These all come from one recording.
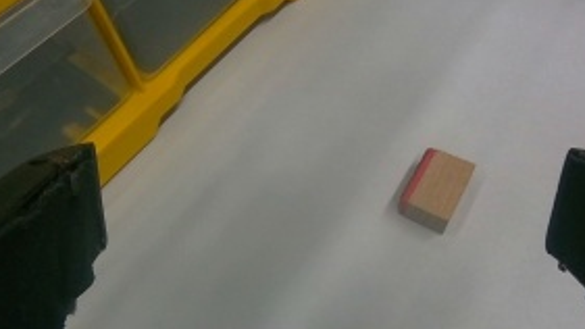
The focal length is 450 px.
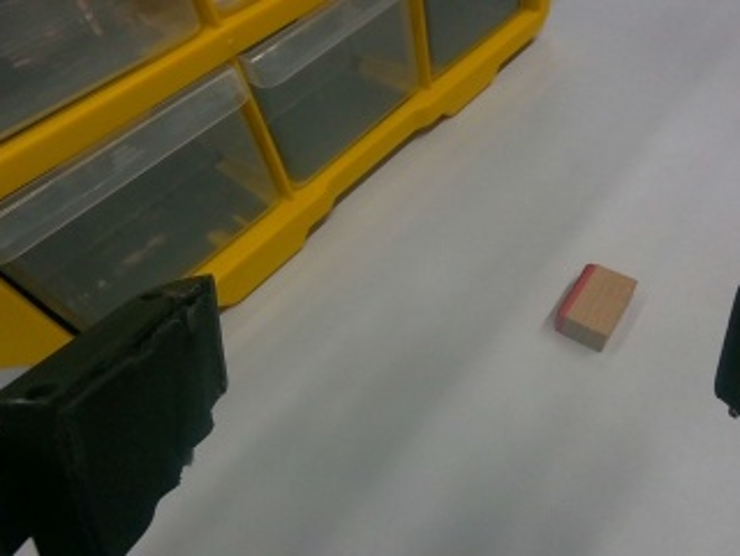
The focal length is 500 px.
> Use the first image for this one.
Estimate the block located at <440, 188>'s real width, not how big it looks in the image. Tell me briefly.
Width-wise, the block located at <440, 188> comes in at 2.7 centimetres.
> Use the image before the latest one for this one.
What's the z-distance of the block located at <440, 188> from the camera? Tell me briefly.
The distance between the lens and the block located at <440, 188> is 21.5 centimetres.
